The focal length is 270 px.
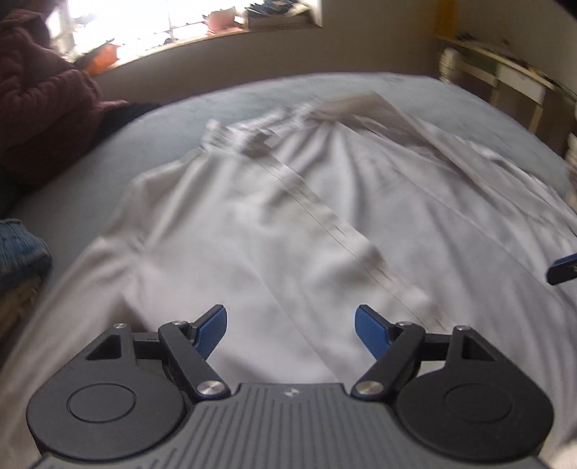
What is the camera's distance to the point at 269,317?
202 mm

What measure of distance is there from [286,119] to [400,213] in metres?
0.279

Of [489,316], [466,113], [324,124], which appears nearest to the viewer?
[489,316]

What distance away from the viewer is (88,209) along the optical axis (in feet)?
1.138

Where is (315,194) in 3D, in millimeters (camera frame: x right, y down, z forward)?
(28, -58, 297)

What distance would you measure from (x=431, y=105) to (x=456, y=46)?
1126 millimetres

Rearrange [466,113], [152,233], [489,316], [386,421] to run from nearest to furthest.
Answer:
1. [386,421]
2. [489,316]
3. [152,233]
4. [466,113]

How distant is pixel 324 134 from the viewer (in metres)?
0.389

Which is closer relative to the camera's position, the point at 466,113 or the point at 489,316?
the point at 489,316

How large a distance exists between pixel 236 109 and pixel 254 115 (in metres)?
0.072

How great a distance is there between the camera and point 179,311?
204 mm

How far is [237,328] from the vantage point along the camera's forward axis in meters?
0.196

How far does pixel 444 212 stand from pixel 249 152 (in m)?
0.264

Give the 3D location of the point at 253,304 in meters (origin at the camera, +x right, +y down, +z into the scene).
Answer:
(-0.029, 0.046, 0.210)

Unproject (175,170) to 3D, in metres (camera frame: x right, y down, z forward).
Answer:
(-0.150, -0.098, 0.316)

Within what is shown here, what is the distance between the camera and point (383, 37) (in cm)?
109.4

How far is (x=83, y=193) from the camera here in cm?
38.1

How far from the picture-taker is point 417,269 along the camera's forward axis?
225mm

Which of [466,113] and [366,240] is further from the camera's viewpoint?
[466,113]

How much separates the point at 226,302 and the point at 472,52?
167.4 centimetres

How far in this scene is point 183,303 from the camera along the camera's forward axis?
8.22 inches

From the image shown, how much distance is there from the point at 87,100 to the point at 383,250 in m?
0.804

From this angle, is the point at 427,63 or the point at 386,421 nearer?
the point at 386,421
